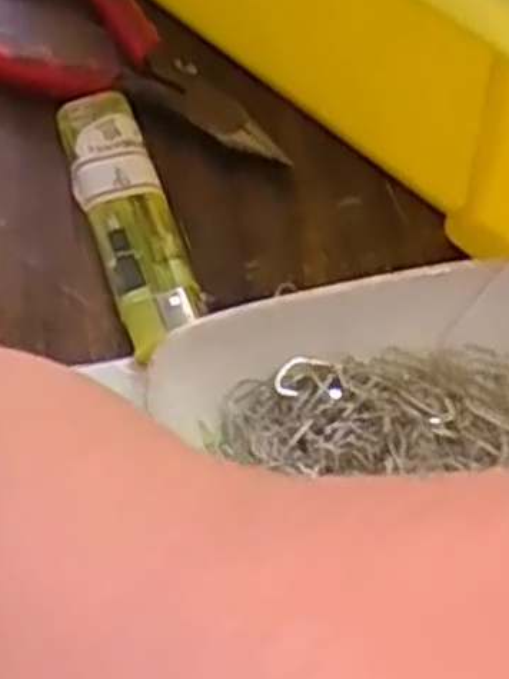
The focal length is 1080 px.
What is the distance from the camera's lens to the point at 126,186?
0.889 ft

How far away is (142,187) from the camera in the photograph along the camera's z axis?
0.271 meters

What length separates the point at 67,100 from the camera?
287 millimetres

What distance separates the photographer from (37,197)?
0.945ft

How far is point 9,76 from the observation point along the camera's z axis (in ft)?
0.972

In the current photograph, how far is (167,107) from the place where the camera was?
0.288 metres

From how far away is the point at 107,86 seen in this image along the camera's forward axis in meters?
0.288

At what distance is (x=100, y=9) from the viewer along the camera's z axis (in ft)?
1.023

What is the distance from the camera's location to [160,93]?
0.286 m
